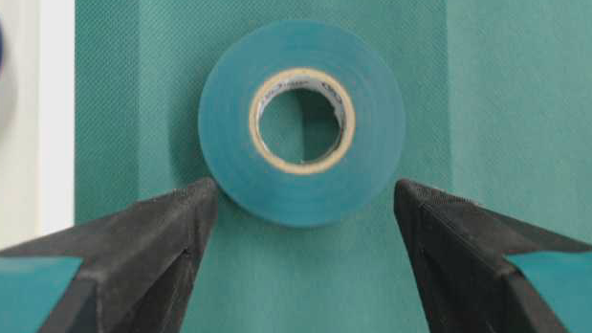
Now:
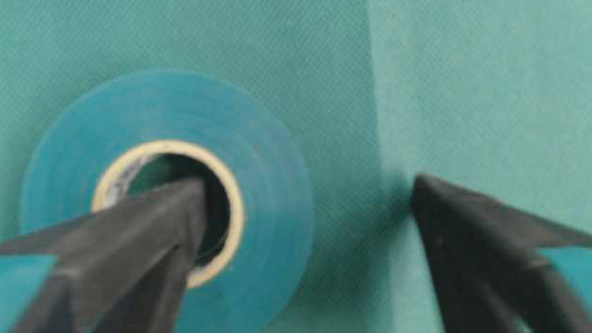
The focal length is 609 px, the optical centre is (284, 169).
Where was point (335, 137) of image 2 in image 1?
[416, 81]
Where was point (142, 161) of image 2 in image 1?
[279, 85]
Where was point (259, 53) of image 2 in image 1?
[366, 17]
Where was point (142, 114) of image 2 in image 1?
[290, 46]
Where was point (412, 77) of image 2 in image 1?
[474, 42]
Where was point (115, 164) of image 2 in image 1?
[267, 80]
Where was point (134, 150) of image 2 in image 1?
[281, 73]
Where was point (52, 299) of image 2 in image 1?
on the gripper
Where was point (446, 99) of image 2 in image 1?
[497, 60]
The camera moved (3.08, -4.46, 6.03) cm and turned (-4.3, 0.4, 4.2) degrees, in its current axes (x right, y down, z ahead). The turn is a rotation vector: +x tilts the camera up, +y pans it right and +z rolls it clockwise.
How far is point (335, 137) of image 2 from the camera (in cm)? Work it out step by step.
Match in image 1: (416, 81)
Lens distortion: small
Without the rotation = (416, 81) rotated by (4.3, -0.4, -4.2) degrees = (405, 24)
Parallax in y = 24 − 137 = -113 px
Pixels from centre = 24 − 169 = -145 px
Depth = (focal length × move down − pixels from centre × move ahead) ÷ parallax = (609 × (-4.46) − (-145) × 6.03) ÷ (-113) = (-2716.14 − (-874.35)) ÷ (-113) = -1841.79 ÷ (-113) = 16.3 cm
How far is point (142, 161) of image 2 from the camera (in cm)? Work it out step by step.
Match in image 1: (279, 85)
Lens distortion: small
Without the rotation = (279, 85) rotated by (4.3, -0.4, -4.2) degrees = (267, 39)
Parallax in x = 267 − 142 = 125 px
Pixels from centre = 267 − 284 = -17 px
Depth = (focal length × move right − pixels from centre × move ahead) ÷ parallax = (609 × 3.08 − (-17) × 6.03) ÷ 125 = (1875.72 − (-102.51)) ÷ 125 = 1978.23 ÷ 125 = 15.8 cm
